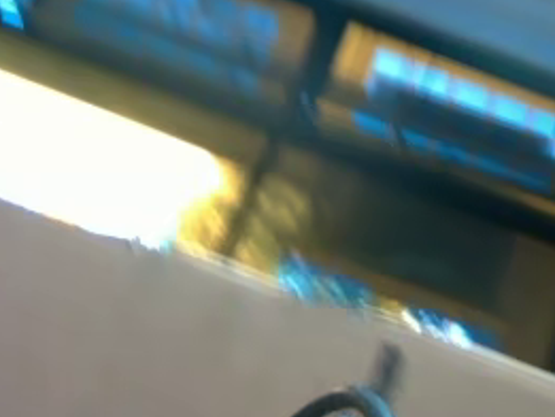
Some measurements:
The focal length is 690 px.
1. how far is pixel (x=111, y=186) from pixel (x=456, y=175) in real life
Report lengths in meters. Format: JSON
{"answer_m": 1.08}
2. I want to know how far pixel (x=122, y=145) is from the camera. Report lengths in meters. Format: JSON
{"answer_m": 2.27}
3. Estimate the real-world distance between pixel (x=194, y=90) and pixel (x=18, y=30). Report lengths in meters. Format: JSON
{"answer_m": 0.57}
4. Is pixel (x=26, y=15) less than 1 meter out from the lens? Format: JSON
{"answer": false}
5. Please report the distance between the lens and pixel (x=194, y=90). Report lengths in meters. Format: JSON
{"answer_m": 2.31}
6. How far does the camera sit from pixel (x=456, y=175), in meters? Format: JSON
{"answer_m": 2.22}
